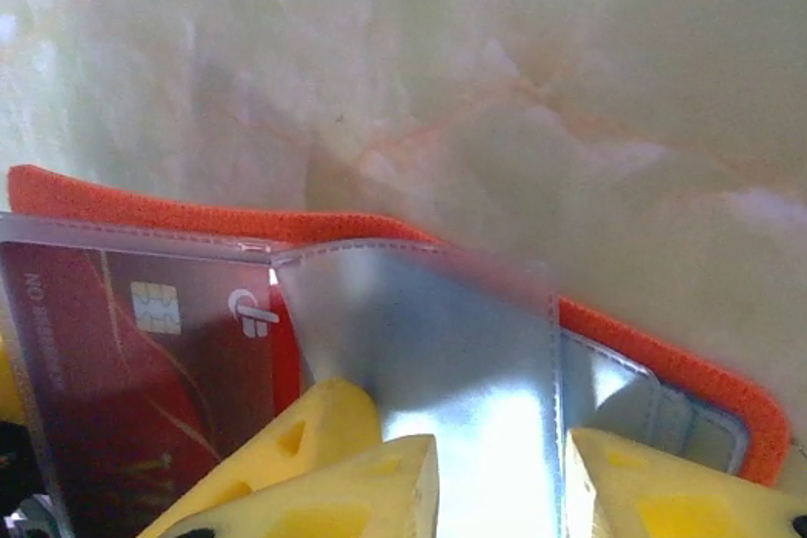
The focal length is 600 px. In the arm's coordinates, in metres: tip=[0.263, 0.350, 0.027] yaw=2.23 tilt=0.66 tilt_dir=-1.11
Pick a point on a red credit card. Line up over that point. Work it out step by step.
Red credit card: at (156, 354)
Where the gripper would land: (531, 431)
Offset right in the picture ≈ -0.069 m
Offset up in the picture ≈ 0.005 m
Picture right, in the arm's axes = (cos(yaw), sin(yaw)) = (cos(2.23), sin(2.23)) = (-0.612, 0.790)
Picture up, in the arm's axes = (-sin(yaw), cos(yaw)) = (-0.790, -0.612)
Move = offset right * picture right + offset up * picture up = -0.069 * (-0.612, 0.790) + 0.005 * (-0.790, -0.612) = (0.038, -0.058) m
Goal = tip + move = (0.263, 0.350) + (0.038, -0.058) = (0.301, 0.292) m
Distance to move = sqrt(0.038^2 + (-0.058)^2) = 0.069 m
Already lined up (within 0.02 m)? 0.069 >= 0.02, so no
